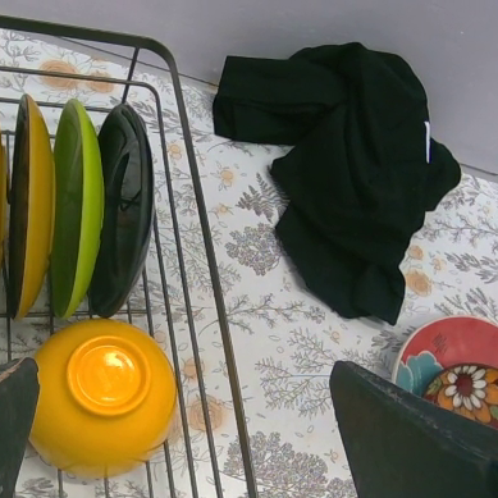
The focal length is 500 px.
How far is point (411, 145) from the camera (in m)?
0.517
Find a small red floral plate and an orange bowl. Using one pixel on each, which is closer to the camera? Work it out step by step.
Small red floral plate: pixel (456, 339), depth ≈ 48.4 cm
Orange bowl: pixel (105, 403), depth ≈ 30.1 cm
Depths: 30.1 < 48.4
Closer to the camera: orange bowl
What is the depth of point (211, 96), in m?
0.545
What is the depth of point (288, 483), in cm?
40.0
